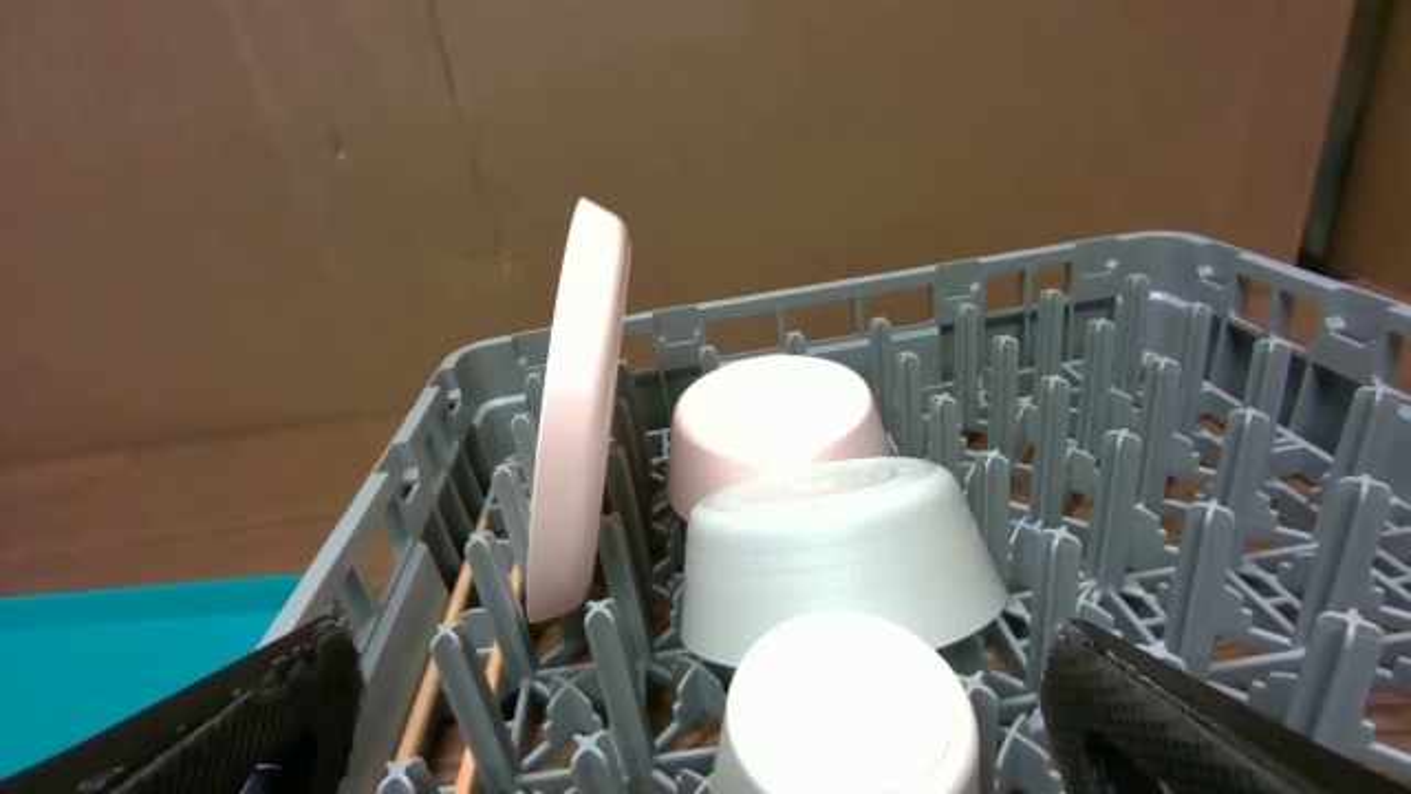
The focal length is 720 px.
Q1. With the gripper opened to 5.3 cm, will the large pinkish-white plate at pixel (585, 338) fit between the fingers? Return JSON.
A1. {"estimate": true}

